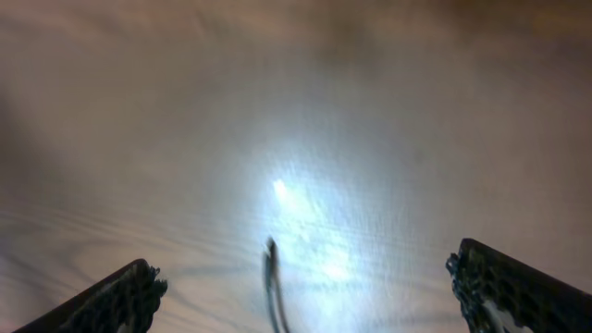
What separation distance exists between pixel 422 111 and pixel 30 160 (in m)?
0.32

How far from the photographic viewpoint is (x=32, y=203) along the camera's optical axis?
27.4 cm

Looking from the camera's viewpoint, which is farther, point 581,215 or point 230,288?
point 230,288

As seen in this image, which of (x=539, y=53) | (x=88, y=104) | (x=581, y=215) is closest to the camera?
(x=539, y=53)

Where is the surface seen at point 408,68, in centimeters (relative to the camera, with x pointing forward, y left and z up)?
(17.5, -6.8, 5.6)

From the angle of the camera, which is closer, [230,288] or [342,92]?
[342,92]

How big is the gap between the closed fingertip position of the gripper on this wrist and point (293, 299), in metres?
0.17

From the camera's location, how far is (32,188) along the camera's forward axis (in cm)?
26.8

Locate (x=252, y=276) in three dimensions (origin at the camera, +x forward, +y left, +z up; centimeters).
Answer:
(25.2, 3.4, -9.3)

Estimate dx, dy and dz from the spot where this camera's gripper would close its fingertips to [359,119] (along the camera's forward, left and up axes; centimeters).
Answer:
(9.6, -4.2, 6.4)

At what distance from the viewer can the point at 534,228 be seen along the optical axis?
19.2 centimetres

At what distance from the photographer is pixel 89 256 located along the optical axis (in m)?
0.28

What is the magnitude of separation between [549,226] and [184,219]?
0.26 meters

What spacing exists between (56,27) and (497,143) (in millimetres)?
304

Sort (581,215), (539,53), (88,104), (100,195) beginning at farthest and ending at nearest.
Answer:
(100,195)
(88,104)
(581,215)
(539,53)

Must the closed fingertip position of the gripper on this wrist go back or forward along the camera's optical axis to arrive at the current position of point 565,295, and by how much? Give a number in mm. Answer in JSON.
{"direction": "back", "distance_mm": 32}

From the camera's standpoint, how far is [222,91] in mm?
202

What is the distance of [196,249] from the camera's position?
0.833 ft

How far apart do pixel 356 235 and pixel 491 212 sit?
8.9 cm

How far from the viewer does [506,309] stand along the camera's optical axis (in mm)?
73

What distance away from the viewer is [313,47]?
7.16 inches

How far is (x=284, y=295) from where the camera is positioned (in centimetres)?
25.2

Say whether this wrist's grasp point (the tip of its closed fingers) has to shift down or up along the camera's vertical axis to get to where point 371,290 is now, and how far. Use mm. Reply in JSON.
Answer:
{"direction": "down", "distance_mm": 63}

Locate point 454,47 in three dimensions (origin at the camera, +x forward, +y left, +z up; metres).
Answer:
(0.167, -0.090, 0.066)

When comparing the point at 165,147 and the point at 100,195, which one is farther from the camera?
the point at 100,195

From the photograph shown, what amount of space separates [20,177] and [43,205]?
31 mm

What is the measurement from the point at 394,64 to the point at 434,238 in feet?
0.40
